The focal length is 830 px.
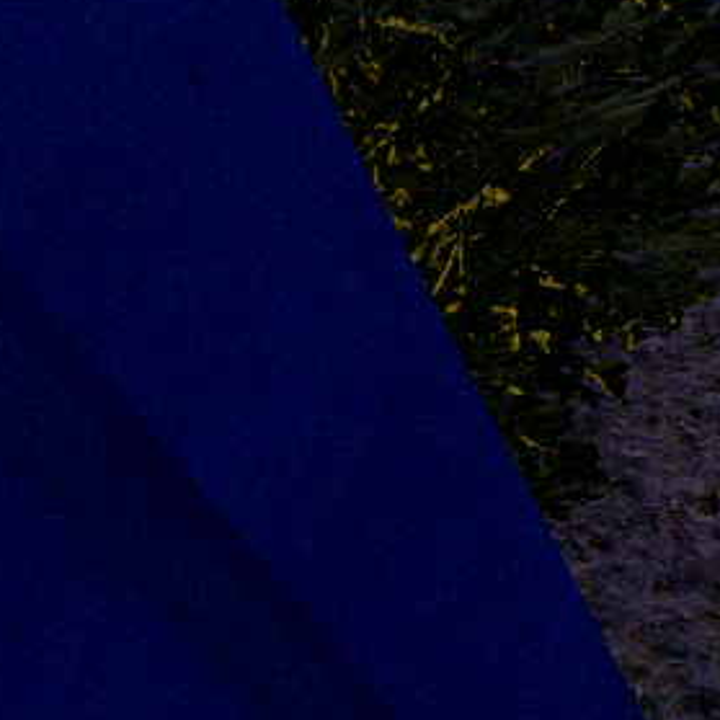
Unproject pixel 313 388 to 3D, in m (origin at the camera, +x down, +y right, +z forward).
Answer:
(0.07, -0.11, 1.85)

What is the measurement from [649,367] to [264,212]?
16.7 feet

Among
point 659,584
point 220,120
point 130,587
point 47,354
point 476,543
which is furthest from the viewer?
point 659,584

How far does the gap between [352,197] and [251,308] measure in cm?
45

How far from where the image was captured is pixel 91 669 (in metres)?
1.86

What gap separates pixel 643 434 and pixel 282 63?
182 inches

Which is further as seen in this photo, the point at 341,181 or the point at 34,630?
the point at 341,181

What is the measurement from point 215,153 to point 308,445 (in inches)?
24.6

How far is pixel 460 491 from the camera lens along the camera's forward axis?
233 cm

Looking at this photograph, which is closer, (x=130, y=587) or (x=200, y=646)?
(x=130, y=587)

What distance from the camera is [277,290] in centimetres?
178

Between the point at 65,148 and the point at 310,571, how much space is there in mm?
984

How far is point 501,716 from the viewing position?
2.45 metres

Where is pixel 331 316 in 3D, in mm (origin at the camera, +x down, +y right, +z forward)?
(-85, -76, 1917)

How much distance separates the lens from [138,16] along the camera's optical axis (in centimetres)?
154

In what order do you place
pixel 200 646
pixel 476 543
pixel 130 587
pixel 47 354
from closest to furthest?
pixel 47 354, pixel 130 587, pixel 200 646, pixel 476 543

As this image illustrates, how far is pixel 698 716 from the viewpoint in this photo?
4.16 meters

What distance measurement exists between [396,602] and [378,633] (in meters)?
0.10

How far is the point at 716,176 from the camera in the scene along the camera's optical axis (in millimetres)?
5234

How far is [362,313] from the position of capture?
2012 millimetres

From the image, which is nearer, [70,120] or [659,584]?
[70,120]

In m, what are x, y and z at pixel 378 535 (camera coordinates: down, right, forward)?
(0.44, 0.04, 2.00)

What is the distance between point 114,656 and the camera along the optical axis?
6.30ft
